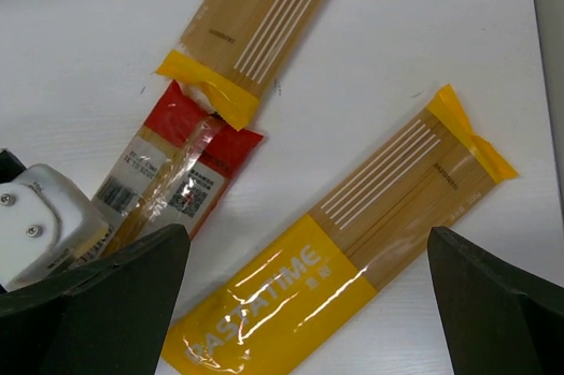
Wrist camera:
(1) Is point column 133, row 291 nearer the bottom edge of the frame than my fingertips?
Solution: yes
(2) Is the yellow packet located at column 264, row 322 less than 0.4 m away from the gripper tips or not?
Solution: yes
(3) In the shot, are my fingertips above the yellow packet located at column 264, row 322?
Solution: yes
